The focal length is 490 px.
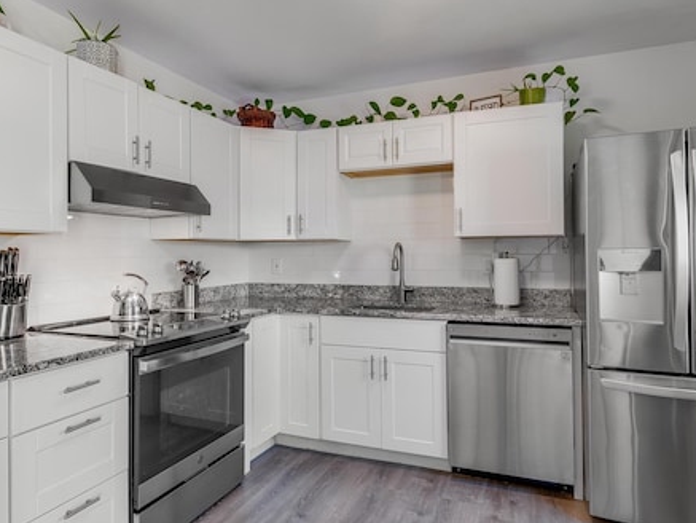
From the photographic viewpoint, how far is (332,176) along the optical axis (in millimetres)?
3428

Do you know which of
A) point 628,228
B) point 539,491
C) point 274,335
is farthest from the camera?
point 274,335

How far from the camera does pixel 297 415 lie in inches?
127

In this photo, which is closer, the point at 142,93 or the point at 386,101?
the point at 142,93

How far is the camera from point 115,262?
278 cm

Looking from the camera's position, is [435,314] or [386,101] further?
[386,101]

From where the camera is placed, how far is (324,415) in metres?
3.15

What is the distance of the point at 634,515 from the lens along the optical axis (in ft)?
7.60

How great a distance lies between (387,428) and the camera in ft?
9.84

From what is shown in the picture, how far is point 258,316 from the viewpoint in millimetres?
3020

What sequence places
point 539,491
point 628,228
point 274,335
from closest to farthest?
point 628,228
point 539,491
point 274,335

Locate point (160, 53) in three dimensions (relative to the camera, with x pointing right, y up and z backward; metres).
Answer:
(-1.16, 1.28, -2.97)

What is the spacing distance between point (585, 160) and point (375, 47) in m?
1.38

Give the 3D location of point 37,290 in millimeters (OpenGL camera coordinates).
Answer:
(-1498, -141, -2333)

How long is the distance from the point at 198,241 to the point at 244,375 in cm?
108

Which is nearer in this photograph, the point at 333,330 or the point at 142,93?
the point at 142,93

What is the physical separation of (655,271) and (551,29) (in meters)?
1.46

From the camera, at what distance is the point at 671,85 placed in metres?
3.00

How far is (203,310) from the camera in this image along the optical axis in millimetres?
3099

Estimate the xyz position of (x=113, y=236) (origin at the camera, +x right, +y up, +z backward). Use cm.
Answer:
(-134, 14, -276)

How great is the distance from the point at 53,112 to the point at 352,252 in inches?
85.3

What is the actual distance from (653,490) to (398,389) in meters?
1.31

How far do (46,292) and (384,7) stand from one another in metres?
2.20
